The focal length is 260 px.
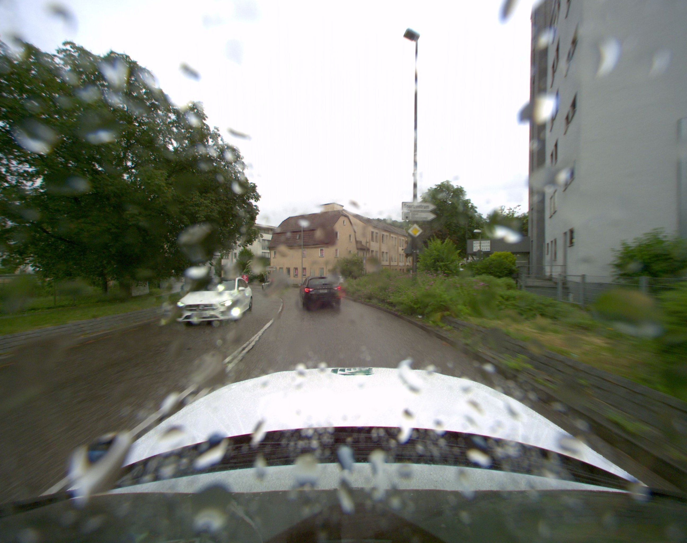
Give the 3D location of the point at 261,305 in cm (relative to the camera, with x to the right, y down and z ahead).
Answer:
(-476, 188, 1404)

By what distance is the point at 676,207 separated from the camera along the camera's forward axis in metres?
8.52

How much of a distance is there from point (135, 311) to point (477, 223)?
4203cm

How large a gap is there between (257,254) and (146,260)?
46784 millimetres

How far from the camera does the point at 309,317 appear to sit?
349 inches

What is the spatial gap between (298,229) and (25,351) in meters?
39.6

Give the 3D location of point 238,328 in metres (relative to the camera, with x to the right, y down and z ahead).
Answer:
(-3.21, 1.68, 7.50)

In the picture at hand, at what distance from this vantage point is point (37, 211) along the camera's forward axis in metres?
10.1

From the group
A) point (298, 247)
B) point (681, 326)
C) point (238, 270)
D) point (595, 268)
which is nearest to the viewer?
point (681, 326)

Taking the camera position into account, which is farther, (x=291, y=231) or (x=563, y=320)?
(x=291, y=231)

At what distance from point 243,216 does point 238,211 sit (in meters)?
0.64

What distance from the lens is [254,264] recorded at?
54.3m

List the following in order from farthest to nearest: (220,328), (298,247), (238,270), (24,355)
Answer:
(238,270)
(298,247)
(220,328)
(24,355)

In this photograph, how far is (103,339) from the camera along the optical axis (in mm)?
6612

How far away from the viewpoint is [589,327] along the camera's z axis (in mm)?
4825

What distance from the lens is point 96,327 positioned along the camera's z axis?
6912mm

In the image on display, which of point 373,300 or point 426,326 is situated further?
point 373,300

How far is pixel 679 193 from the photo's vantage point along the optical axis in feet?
27.7

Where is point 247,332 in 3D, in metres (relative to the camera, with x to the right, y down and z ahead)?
(-2.63, 1.62, 6.71)

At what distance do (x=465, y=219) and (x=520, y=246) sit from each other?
15.9m

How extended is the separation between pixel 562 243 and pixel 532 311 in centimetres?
954

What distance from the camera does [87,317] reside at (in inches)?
283

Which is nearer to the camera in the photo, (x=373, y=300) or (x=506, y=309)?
(x=506, y=309)
